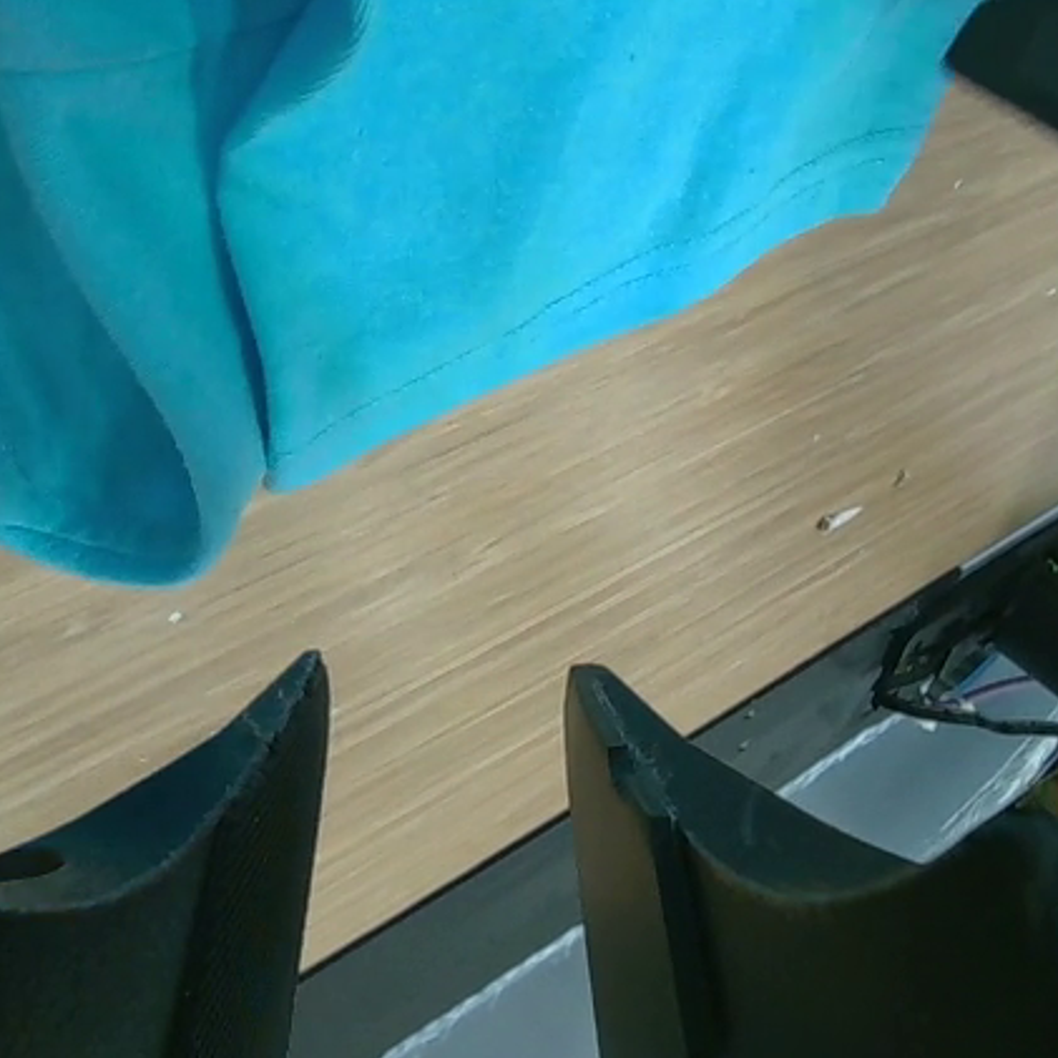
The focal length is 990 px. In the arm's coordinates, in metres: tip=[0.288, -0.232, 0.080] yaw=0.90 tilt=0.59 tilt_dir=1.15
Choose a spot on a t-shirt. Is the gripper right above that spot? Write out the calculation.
T-shirt: at (174, 219)
Where the gripper would land: (290, 475)
Gap right in the image ≈ -0.014 m
Gap up in the image ≈ 0.054 m
Image right, in the arm's axes = (cos(yaw), sin(yaw)) = (cos(0.90), sin(0.90)) = (0.622, 0.783)
Image up, in the arm's axes = (-sin(yaw), cos(yaw)) = (-0.783, 0.622)
Move = gap right · image right + gap up · image up = -0.014 · (0.622, 0.783) + 0.054 · (-0.783, 0.622) = (-0.051, 0.023) m
Target = tip + move = (0.288, -0.232) + (-0.051, 0.023) = (0.237, -0.209) m
Length of the move = √((-0.051)² + 0.023²) = 0.056 m
Lined up (within 0.02 m)? 0.056 ≥ 0.02, so no
